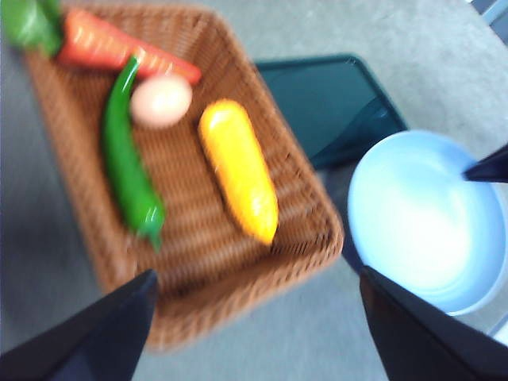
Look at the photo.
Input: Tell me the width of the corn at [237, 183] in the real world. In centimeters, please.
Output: Around 4.8 centimeters.
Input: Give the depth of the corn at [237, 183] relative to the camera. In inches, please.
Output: Around 12.5 inches.
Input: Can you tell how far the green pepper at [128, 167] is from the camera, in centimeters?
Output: Around 29.0 centimeters.
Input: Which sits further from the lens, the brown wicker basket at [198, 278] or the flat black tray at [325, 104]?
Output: The flat black tray.
